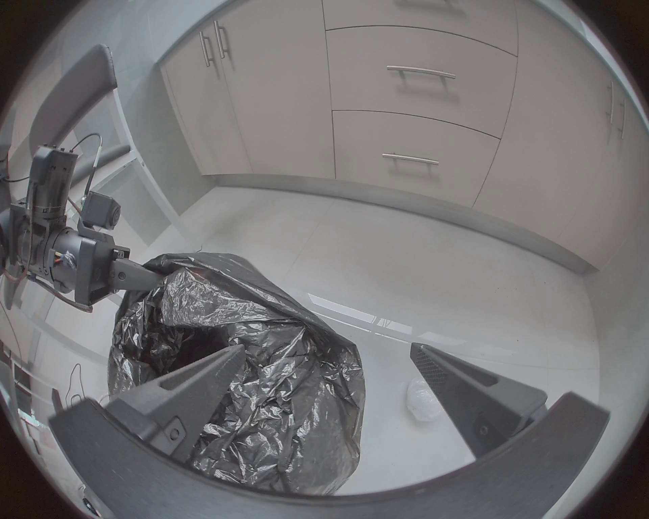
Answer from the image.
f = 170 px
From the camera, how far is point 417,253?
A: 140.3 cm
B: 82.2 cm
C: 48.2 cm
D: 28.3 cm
C

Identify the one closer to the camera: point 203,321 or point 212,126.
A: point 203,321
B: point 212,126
A

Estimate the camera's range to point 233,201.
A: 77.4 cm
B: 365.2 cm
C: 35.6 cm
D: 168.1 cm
A

